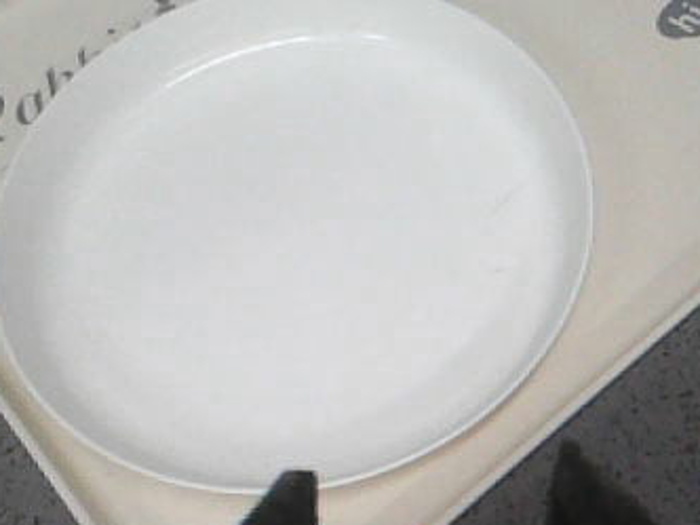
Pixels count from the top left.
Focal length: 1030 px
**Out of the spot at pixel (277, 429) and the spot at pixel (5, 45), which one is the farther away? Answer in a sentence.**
As for the spot at pixel (277, 429) and the spot at pixel (5, 45), the farther away is the spot at pixel (5, 45).

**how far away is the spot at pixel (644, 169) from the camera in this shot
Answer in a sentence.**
The range from the camera to the spot at pixel (644, 169) is 33.2 cm.

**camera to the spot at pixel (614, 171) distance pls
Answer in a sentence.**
The spot at pixel (614, 171) lies at roughly 33.3 cm from the camera.

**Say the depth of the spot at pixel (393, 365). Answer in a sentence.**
The photo places the spot at pixel (393, 365) at a depth of 30.8 cm.

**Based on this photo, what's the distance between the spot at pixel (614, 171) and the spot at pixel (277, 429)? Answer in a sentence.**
The real-world distance between the spot at pixel (614, 171) and the spot at pixel (277, 429) is approximately 13.6 cm.

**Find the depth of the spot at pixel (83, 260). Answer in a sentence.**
From where the picture was taken, the spot at pixel (83, 260) is about 34.3 cm away.

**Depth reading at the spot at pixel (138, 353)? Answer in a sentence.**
The z-distance from the camera to the spot at pixel (138, 353) is 32.3 cm.

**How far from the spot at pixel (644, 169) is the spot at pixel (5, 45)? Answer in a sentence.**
The distance from the spot at pixel (5, 45) to the spot at pixel (644, 169) is 23.7 cm.

